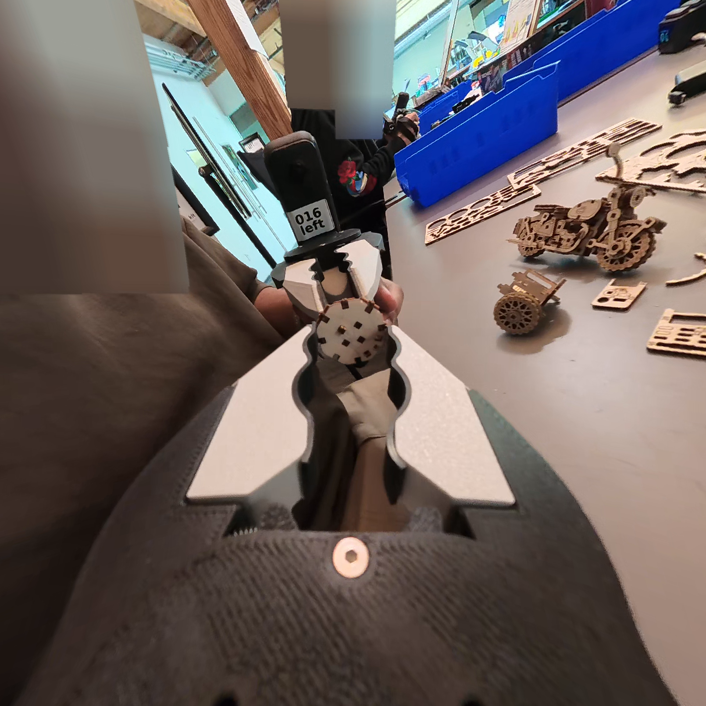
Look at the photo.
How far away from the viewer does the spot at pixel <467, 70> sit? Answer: Roughly 427.9 cm
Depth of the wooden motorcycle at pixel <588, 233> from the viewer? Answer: Roughly 24.8 cm
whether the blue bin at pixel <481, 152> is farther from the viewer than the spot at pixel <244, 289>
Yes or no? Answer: Yes
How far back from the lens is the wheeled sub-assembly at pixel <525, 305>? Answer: Roughly 22.9 cm
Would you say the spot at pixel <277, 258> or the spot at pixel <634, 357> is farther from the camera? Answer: The spot at pixel <277, 258>
